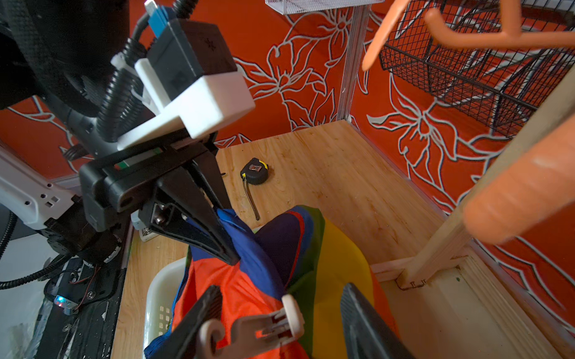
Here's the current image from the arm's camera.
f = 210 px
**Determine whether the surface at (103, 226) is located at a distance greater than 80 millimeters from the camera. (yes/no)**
Yes.

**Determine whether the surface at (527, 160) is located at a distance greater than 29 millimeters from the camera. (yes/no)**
Yes.

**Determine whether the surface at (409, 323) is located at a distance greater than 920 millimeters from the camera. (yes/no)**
No.

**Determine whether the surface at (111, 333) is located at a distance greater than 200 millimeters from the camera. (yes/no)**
Yes.

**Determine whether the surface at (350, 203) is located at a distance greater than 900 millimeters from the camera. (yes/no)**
No.

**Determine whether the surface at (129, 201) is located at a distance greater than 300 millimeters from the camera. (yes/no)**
No.

